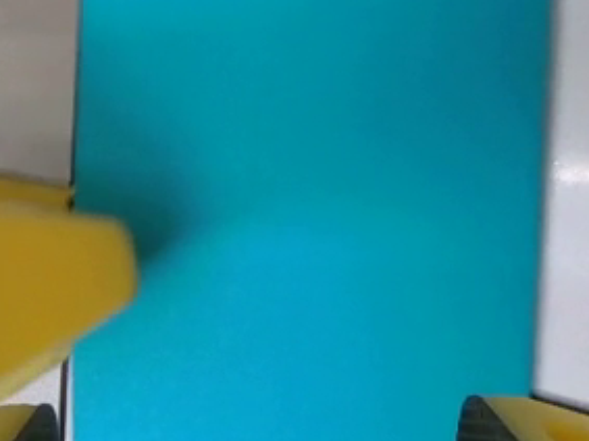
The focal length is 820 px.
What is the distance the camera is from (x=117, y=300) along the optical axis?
5.73 inches

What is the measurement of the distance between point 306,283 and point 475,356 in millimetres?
34

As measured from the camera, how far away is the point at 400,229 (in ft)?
0.520

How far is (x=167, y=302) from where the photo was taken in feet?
0.562

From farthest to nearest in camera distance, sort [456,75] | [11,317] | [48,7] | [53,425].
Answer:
1. [48,7]
2. [456,75]
3. [11,317]
4. [53,425]

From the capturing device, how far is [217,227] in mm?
165

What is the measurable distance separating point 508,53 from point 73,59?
0.144 m

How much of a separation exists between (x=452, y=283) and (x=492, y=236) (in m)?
0.012

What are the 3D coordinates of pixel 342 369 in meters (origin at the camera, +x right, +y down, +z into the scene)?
(0.009, 0.029, 0.165)

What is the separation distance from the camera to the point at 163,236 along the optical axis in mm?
170

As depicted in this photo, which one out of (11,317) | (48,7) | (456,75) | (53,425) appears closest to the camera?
(53,425)

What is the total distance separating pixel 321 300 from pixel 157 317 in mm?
35

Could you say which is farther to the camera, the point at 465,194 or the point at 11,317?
the point at 465,194

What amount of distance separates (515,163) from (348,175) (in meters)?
0.031

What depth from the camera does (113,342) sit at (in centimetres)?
17.6

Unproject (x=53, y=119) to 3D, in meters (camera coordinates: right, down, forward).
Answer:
(-0.077, -0.032, 0.256)

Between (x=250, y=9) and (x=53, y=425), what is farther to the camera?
(x=250, y=9)

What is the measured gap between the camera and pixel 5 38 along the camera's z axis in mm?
271

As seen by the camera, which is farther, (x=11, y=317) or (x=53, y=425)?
(x=11, y=317)

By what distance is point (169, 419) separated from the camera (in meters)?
0.175

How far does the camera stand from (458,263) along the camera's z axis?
6.21 inches

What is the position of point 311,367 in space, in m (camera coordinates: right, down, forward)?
(0.003, 0.029, 0.166)
